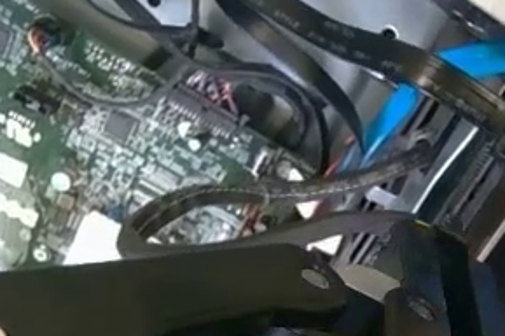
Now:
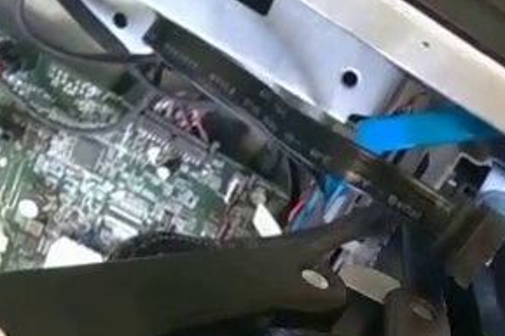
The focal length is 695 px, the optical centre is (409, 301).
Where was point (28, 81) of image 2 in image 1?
[65, 56]
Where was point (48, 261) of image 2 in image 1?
[75, 239]
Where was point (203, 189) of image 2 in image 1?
[230, 163]
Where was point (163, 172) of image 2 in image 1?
[194, 144]
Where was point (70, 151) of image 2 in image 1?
[103, 126]
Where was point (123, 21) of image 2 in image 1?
[156, 0]
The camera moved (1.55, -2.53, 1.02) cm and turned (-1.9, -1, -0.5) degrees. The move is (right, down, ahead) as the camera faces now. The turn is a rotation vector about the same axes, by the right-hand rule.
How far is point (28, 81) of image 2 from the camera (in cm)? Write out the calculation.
In image 1: (65, 56)
Lens distortion: too large to triangulate
Depth ≈ 28.6 cm
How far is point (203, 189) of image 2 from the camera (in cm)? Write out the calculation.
In image 1: (230, 163)
Lens distortion: small
Without the rotation = (230, 163) rotated by (1.9, 1, 0.5) degrees = (243, 138)
Disparity in y = 138 - 189 = -51 px
Pixels from centre = 138 - 301 = -163 px
Depth = (focal length × move down - pixels from centre × move ahead) / disparity = (695 × (-2.53) - (-163) × 1.02) / (-51) = (-1758.35 - (-166.26)) / (-51) = -1592.09 / (-51) = 31.2 cm
